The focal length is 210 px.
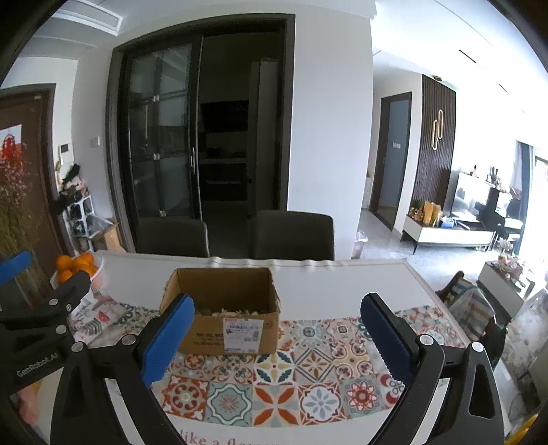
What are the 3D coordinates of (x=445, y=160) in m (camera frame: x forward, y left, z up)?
(2.079, -2.316, 1.037)

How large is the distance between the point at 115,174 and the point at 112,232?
0.54 metres

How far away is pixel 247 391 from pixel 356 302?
0.41m

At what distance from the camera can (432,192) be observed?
230.5cm

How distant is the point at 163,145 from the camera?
1.43 meters

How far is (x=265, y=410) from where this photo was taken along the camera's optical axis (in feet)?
1.01

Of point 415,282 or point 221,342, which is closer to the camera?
point 221,342

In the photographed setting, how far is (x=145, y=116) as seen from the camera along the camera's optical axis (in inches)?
50.92

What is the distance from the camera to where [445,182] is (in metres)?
2.23

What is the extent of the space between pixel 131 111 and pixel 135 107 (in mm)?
50

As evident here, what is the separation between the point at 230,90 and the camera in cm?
271.9

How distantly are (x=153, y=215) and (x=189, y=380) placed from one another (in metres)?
1.74

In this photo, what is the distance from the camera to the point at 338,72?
1133 millimetres

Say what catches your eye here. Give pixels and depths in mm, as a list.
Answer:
- patterned mat [291,376]: 383 mm
- cardboard box [222,321]: 360 mm
- white table [342,284]: 677 mm

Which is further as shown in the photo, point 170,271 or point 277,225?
point 277,225

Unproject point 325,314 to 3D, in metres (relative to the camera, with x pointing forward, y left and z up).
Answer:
(0.558, -0.137, -0.222)

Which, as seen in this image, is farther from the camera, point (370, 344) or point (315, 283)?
point (315, 283)

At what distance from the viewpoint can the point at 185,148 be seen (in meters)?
1.46
